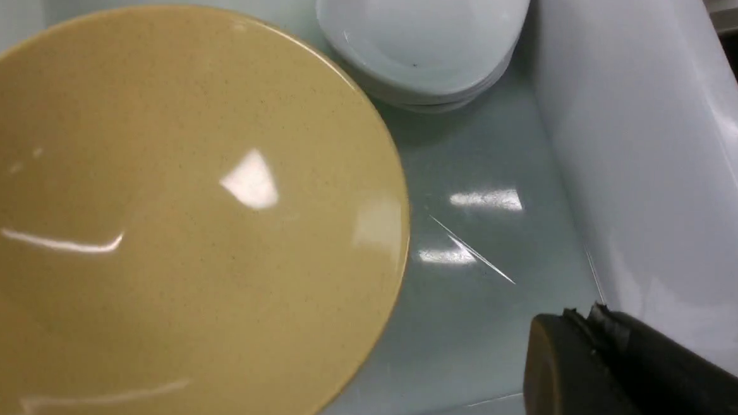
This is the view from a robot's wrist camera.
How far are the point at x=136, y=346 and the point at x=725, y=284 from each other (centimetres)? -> 28.7 cm
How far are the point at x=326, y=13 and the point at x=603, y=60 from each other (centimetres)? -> 16.9 cm
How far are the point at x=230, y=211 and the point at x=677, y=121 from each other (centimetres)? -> 24.1 cm
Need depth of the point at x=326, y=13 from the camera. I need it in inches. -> 14.4 in
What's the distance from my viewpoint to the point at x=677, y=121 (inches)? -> 10.9 in
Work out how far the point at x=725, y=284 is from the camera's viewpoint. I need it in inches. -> 10.5 in
